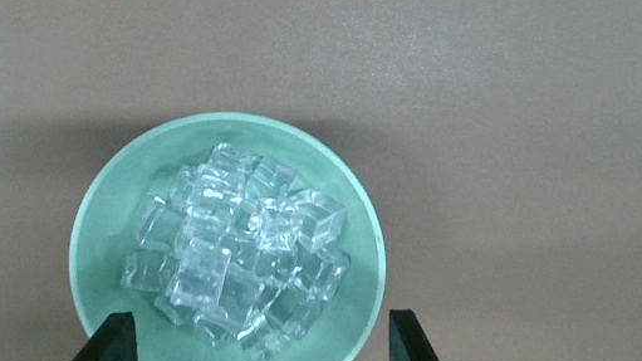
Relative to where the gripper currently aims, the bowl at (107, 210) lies seven centimetres to the left and three centimetres up.
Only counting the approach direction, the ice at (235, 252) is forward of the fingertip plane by seven centimetres.
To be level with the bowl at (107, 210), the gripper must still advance six centimetres.
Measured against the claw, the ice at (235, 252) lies left.
